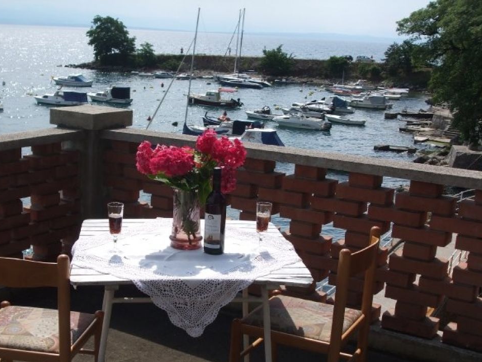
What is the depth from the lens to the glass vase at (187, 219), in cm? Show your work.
Opposite edges: (190, 191), (184, 250)
True size across the view: about 30.1 cm
Size in pixels = sqrt((190 - 184)^2 + (250 - 191)^2) = 59 px
Focal length: about 710 px
Depth = focal length * true size / size in pixels = 710 * 30.1 / 59 = 362.2 cm
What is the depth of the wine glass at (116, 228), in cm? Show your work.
Opposite edges: (115, 201), (115, 249)
True size across the view: about 24.9 cm
Size in pixels = 249 - 201 = 48 px
Depth = focal length * true size / size in pixels = 710 * 24.9 / 48 = 368.3 cm
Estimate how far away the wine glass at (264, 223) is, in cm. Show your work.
Opposite edges: (263, 201), (262, 240)
True size across the view: about 21.2 cm
Size in pixels = sqrt((263 - 262)^2 + (240 - 201)^2) = 39 px
Depth = focal length * true size / size in pixels = 710 * 21.2 / 39 = 385.9 cm
